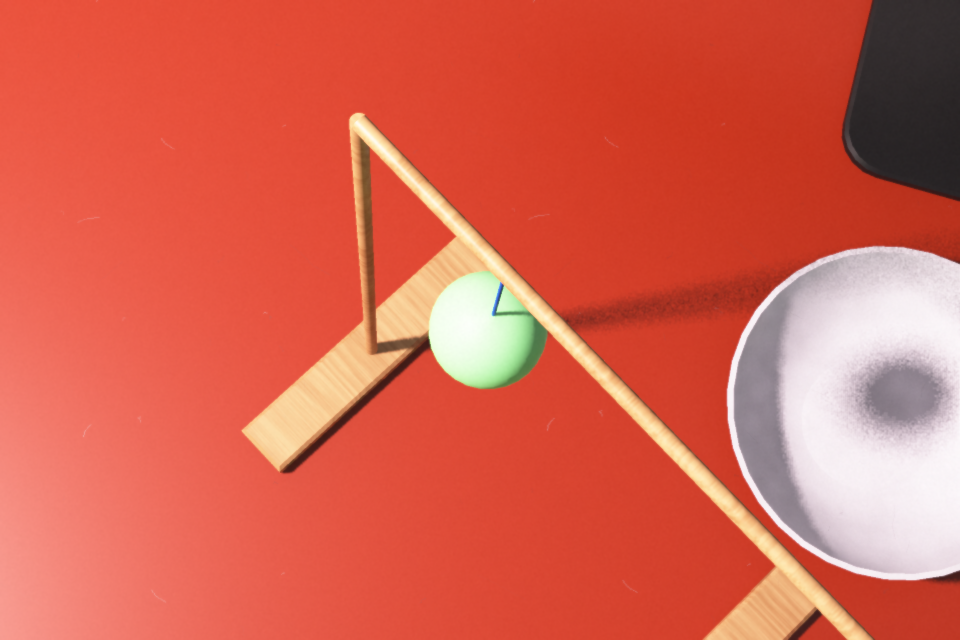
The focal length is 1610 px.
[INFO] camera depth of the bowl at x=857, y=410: 0.88 m
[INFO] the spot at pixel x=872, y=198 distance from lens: 0.91 m
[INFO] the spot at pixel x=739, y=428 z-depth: 0.84 m
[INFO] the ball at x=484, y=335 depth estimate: 0.56 m
